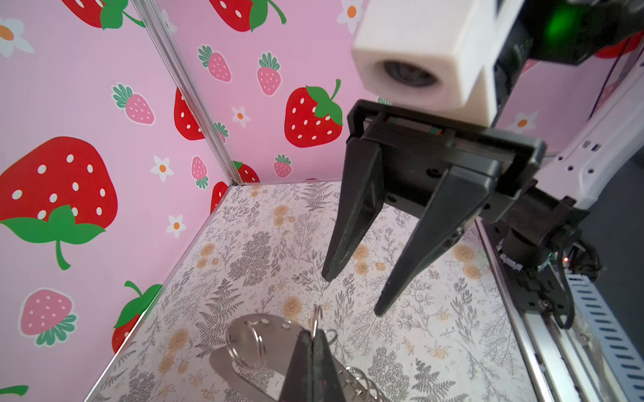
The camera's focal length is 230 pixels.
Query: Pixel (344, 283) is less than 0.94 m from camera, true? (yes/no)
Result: yes
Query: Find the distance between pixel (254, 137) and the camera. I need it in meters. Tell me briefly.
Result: It's 0.742 m away.
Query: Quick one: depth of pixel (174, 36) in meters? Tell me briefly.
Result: It's roughly 0.591 m from the lens.
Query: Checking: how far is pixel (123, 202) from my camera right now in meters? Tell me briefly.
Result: About 0.497 m.
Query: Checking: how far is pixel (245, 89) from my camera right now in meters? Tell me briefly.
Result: Maybe 0.644 m.
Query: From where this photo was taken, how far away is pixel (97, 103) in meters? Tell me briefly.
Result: 0.460 m.
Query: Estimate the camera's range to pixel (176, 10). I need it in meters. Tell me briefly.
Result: 0.553 m from the camera.
